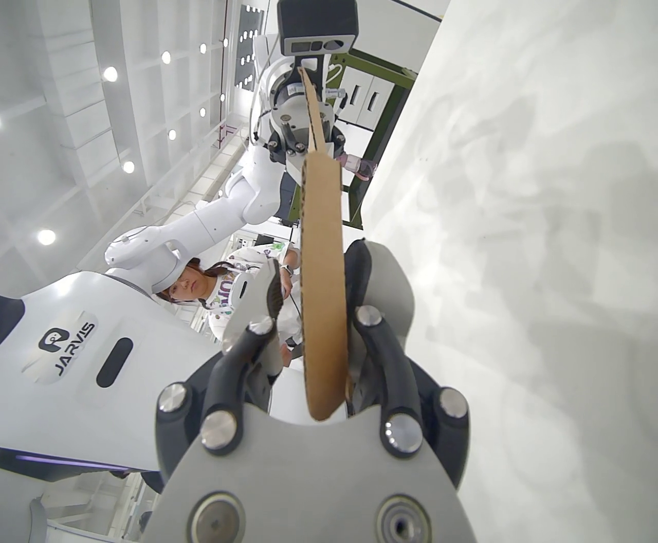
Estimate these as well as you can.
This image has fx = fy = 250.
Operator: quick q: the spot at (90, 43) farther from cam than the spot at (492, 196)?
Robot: Yes
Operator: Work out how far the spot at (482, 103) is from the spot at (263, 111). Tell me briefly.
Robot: roughly 27.2 cm
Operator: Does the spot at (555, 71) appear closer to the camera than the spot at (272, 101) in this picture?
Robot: Yes
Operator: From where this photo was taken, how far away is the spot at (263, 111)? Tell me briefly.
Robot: Close to 30.6 cm.
